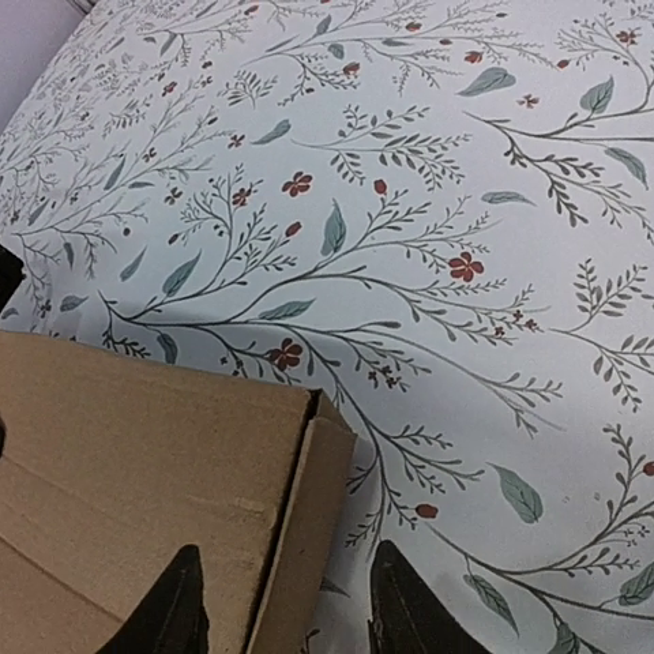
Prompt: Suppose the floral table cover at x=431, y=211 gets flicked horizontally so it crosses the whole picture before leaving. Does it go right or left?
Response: left

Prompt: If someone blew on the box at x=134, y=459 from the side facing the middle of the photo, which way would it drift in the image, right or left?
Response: left

